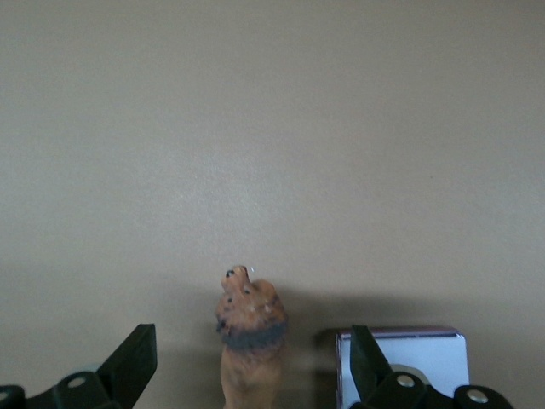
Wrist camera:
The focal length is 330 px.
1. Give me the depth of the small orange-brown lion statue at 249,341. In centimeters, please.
Roughly 13.9 cm.
